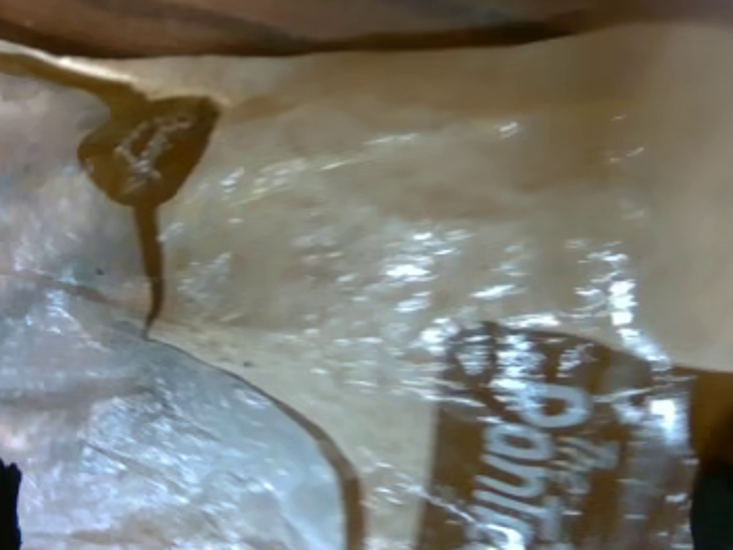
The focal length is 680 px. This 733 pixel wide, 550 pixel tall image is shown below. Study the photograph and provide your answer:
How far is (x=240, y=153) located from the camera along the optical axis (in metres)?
0.12

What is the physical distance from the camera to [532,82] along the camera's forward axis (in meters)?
0.11

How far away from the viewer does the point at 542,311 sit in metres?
0.12

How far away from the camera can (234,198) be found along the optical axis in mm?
125

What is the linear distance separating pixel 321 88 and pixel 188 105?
0.088 ft

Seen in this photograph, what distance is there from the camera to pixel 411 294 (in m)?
0.12

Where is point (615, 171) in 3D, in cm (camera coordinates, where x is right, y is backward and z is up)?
(4.2, -11.2, 1.7)

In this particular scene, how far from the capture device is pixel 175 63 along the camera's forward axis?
0.13 metres

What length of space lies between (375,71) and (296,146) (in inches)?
0.76

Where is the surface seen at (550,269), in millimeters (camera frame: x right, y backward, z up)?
(32, -117, 1)

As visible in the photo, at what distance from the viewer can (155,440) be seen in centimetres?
14.6

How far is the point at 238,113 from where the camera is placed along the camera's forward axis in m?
0.12

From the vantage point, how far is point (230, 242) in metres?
0.13

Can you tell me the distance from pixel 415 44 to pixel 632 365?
0.07m

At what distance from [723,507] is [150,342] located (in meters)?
0.10

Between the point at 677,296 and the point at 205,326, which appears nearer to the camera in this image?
the point at 677,296

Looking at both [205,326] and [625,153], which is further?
[205,326]

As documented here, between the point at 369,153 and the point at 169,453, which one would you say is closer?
the point at 369,153

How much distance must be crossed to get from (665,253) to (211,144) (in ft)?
0.27

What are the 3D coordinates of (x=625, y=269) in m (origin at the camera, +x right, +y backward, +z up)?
(0.044, -0.115, 0.001)

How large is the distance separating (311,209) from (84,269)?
0.05 metres
